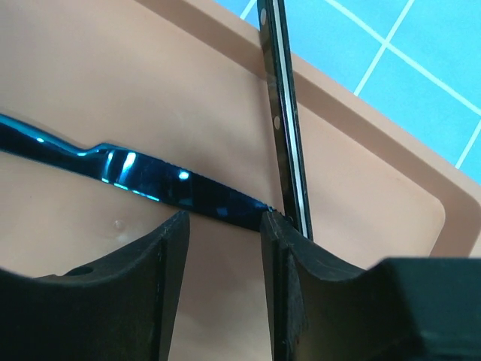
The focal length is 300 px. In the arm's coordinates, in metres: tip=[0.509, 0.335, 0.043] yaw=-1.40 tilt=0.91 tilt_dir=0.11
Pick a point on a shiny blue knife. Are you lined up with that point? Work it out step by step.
Shiny blue knife: at (152, 178)
Going straight down, the gripper lands at: (224, 215)
Error right in the image ≈ -0.036 m
Error up in the image ≈ 0.019 m
Image right, in the arm's axes = (cos(yaw), sin(yaw)) = (cos(-1.40), sin(-1.40)) = (0.170, -0.985)
Image up, in the arm's axes = (-sin(yaw), cos(yaw)) = (0.985, 0.170)
Move = error right × image right + error up × image up = -0.036 × (0.170, -0.985) + 0.019 × (0.985, 0.170) = (0.013, 0.039) m
New position = tip + move = (0.509, 0.335) + (0.013, 0.039) = (0.522, 0.374) m
Distance to move = √(0.013² + 0.039²) = 0.041 m
Lined up (within 0.02 m)? 0.041 ≥ 0.02, so no
